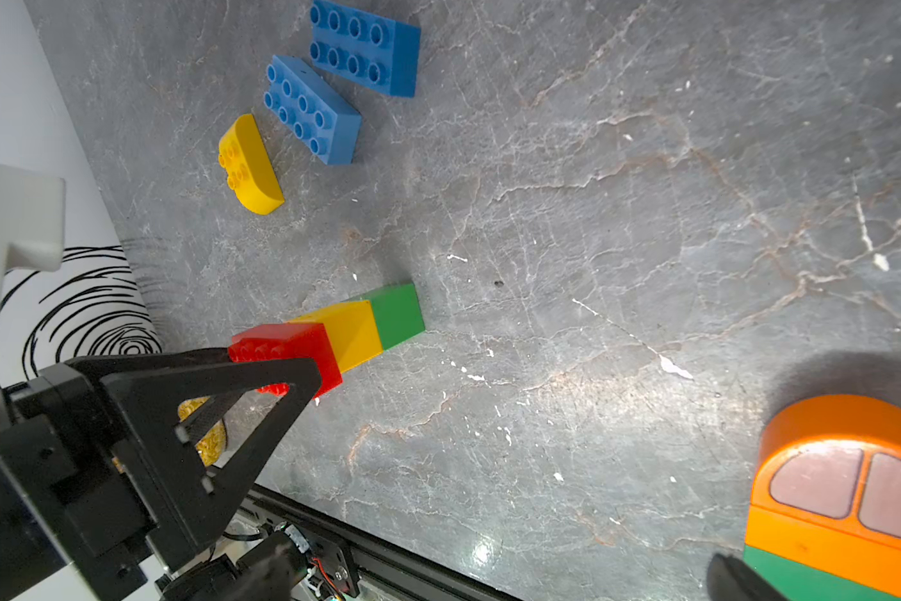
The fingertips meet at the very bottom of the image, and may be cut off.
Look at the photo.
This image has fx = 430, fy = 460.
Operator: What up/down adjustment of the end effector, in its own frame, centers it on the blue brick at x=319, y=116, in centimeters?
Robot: Up: 8.2 cm.
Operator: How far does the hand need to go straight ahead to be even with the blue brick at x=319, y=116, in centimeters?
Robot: ~22.3 cm.
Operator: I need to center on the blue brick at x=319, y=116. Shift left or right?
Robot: Left.
